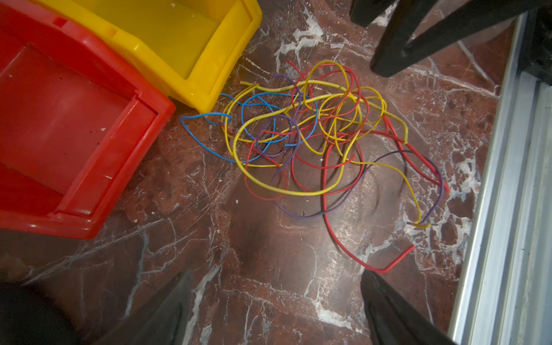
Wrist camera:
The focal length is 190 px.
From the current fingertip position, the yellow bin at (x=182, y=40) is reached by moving 101 millimeters to the left, 113 millimeters up and 189 millimeters forward.
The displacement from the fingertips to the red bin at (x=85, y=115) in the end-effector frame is 184 millimeters to the left, 49 millimeters up and 127 millimeters forward.
